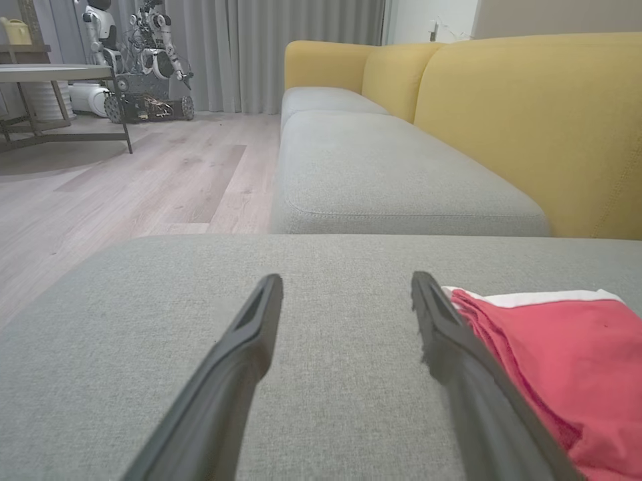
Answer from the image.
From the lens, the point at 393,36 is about two hundred eighty-two centimetres away.
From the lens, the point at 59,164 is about one hundred seventy-nine centimetres away.
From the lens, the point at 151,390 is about twenty-two centimetres away.
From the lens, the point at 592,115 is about fifty-nine centimetres away.
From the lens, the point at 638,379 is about fifteen centimetres away.
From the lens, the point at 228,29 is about three hundred eighteen centimetres away.
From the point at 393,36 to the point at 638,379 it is three hundred twenty-seven centimetres.
